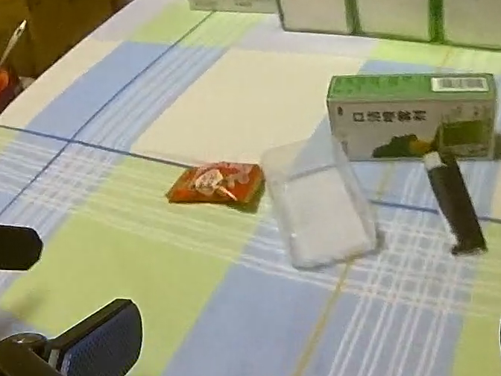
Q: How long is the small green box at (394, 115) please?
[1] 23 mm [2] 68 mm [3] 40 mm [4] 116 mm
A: 4
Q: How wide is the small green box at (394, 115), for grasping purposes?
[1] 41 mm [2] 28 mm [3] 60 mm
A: 3
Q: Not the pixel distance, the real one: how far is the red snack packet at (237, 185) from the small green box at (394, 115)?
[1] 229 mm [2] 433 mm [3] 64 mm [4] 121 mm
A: 4
